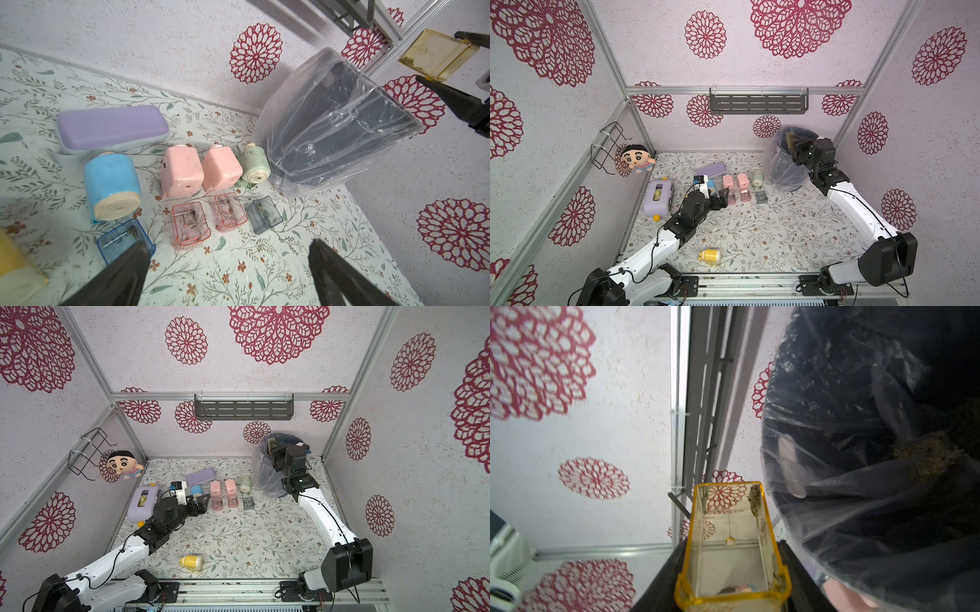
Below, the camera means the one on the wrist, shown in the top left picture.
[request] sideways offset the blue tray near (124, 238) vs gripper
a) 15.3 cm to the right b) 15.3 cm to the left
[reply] b
